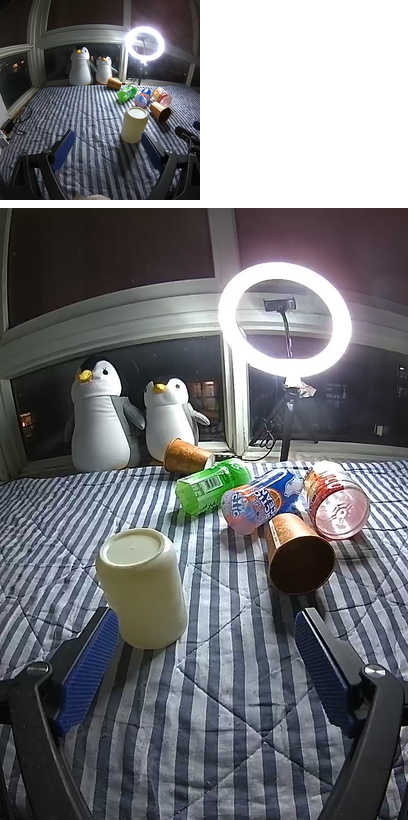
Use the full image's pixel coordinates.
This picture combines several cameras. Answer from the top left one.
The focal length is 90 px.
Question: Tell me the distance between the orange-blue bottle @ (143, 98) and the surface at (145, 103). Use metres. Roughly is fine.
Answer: about 0.03 metres

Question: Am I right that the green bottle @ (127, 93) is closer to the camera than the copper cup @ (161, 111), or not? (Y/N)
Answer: N

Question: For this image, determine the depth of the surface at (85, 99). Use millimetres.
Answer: about 509 millimetres

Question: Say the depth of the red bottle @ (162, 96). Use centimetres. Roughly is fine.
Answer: about 40 centimetres

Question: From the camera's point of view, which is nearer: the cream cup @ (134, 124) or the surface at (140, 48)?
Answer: the cream cup @ (134, 124)

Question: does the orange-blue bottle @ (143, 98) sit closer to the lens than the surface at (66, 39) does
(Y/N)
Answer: Y

